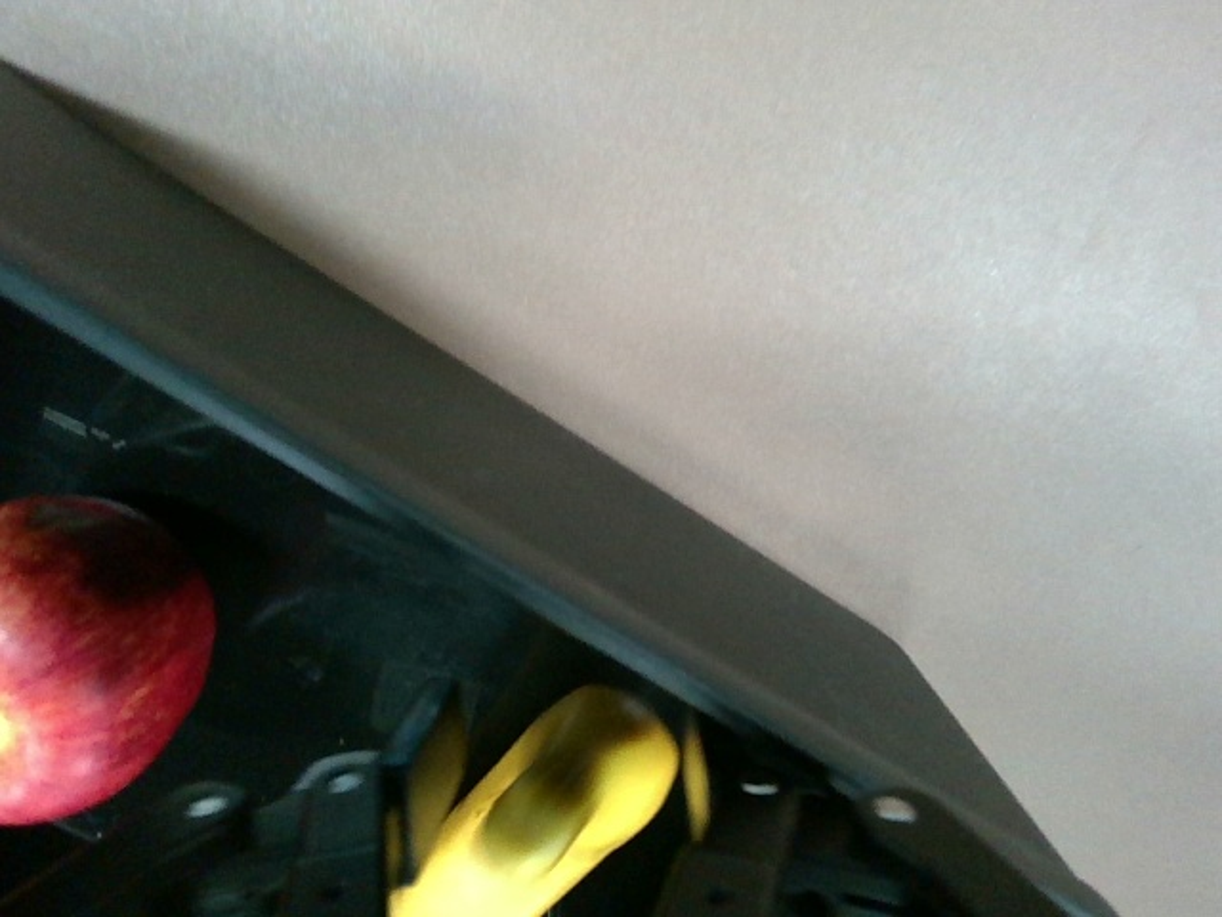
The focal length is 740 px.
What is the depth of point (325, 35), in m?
0.169
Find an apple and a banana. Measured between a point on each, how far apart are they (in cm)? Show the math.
Apple: at (107, 619), depth ≈ 16.3 cm
Banana: at (583, 782), depth ≈ 16.7 cm
Difference in the image plane ≈ 11.2 cm
Depth difference = 16.7 − 16.3 = 0.4 cm
Total distance = √(difference in the image plane² + depth difference²) = √(11.2² + 0.4²) = 11.2 cm
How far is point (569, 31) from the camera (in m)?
0.167
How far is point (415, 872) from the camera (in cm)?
12.5
